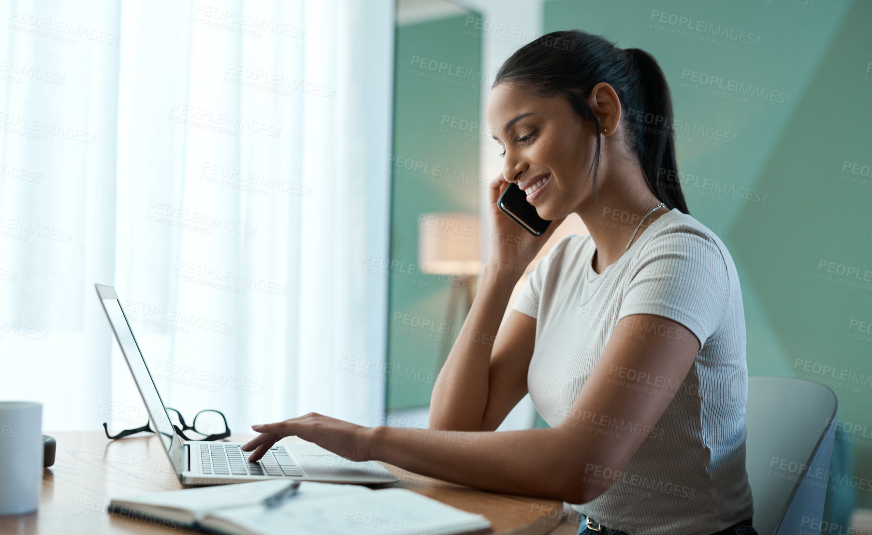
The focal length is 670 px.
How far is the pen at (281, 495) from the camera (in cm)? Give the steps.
Edge pixels: (263, 504), (300, 483)
True size parallel to the image plane ~ 4.7 cm
Size in pixels = sqrt((300 - 263)**2 + (504 - 483)**2) = 43 px
Distance = focal length * true size / size in pixels = 670 * 4.7 / 43 = 73.2 cm
